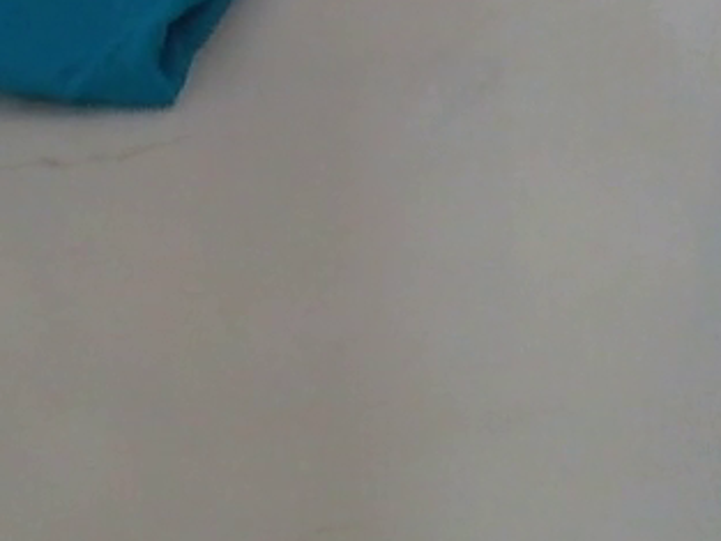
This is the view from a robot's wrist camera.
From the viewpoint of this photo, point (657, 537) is 6.6 inches away.
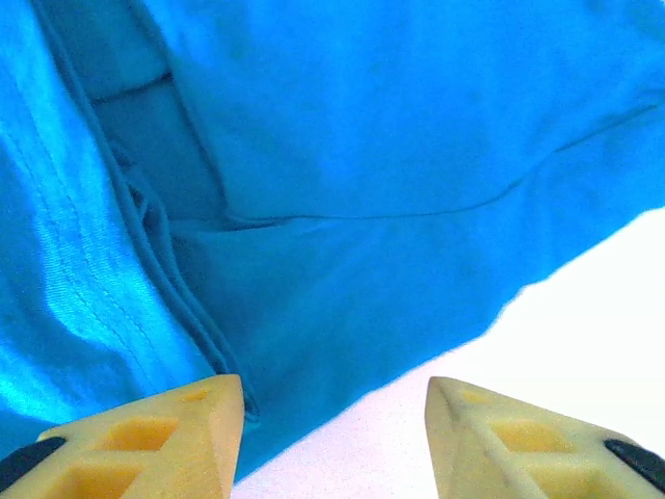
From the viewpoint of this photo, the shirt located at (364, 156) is 5.5 inches away.
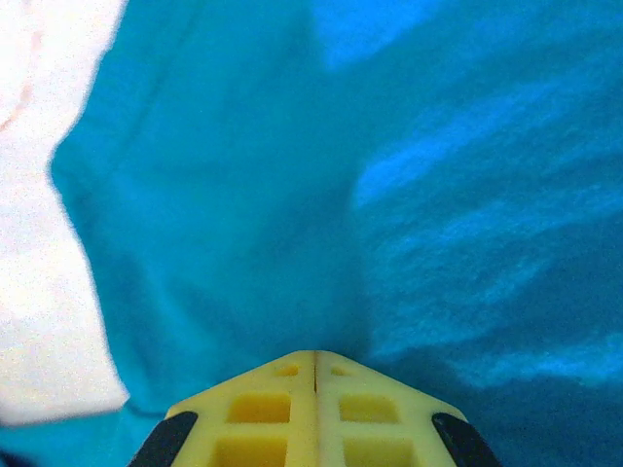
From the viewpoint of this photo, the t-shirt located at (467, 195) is 3.0 inches away.
